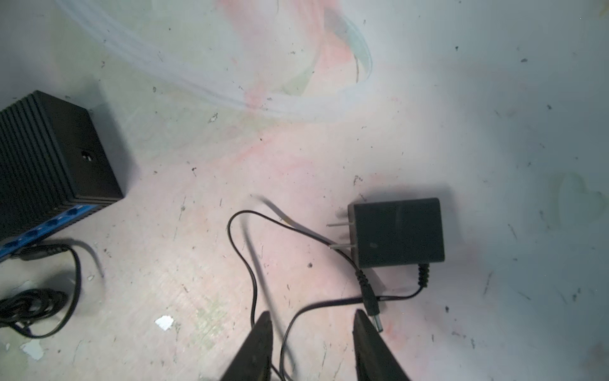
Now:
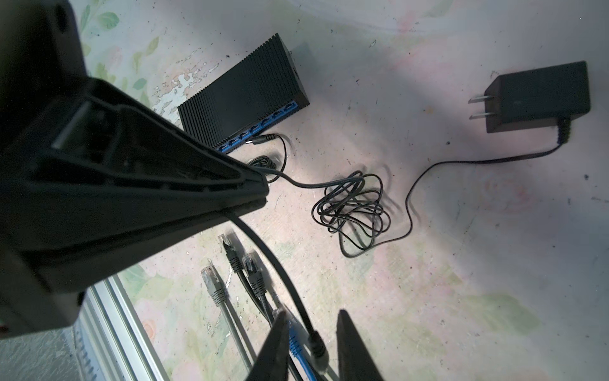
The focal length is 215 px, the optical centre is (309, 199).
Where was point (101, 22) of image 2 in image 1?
out of view
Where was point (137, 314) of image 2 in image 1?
out of view
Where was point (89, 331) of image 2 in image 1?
out of view
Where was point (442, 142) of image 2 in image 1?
[303, 264]
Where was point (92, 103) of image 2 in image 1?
moved
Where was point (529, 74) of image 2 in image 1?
[384, 205]
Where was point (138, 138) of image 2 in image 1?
moved
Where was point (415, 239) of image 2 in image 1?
out of view
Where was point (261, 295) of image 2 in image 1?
out of view
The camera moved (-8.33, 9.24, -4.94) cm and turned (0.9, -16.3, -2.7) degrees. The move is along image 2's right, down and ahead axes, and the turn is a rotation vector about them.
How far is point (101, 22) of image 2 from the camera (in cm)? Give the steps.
Same point in image 1: out of view, so can't triangulate
Depth: about 34.7 cm
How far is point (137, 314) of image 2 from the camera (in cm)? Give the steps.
Same point in image 1: out of view, so can't triangulate
Depth: about 29.0 cm
